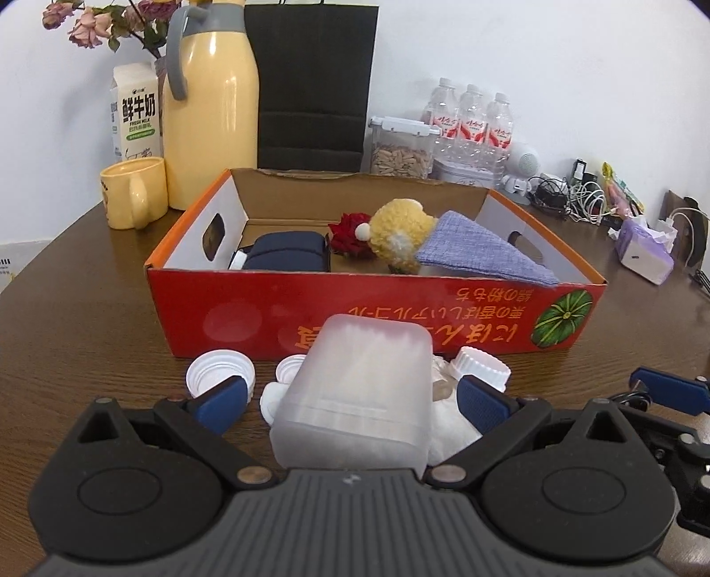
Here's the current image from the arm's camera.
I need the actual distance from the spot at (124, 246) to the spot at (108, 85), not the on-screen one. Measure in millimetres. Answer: Approximately 488 mm
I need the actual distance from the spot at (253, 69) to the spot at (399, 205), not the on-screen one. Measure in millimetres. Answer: Approximately 297 mm
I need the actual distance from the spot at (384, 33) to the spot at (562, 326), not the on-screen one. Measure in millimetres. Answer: Approximately 597 mm
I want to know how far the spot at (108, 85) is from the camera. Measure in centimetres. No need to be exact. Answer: Approximately 45 cm
